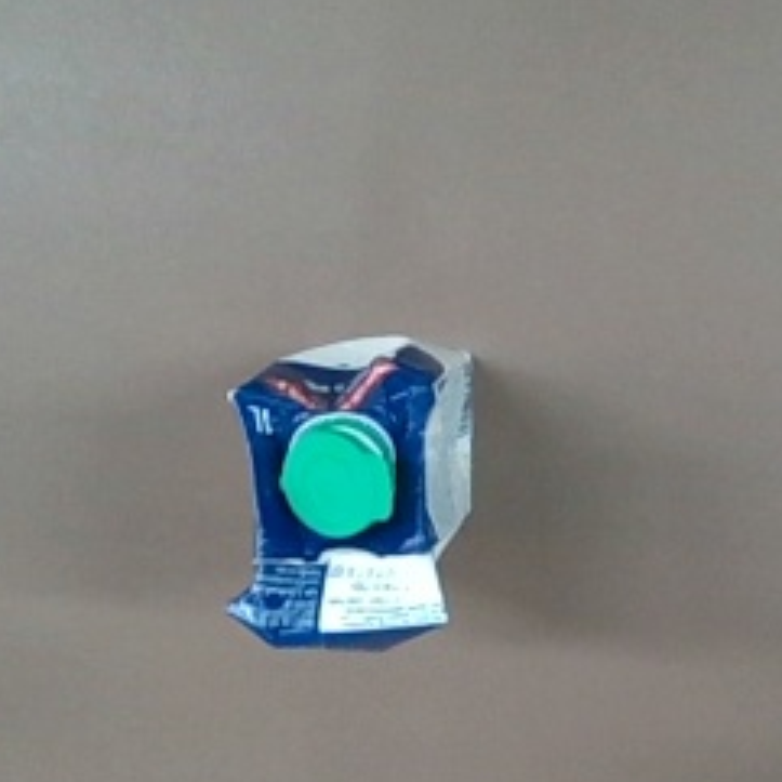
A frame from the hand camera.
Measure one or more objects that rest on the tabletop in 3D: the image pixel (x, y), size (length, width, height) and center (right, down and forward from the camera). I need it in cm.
- blue milk carton: [358, 449]; [8.3, 6.2, 20.2]; [-0.3, 2.2, 44.7] cm

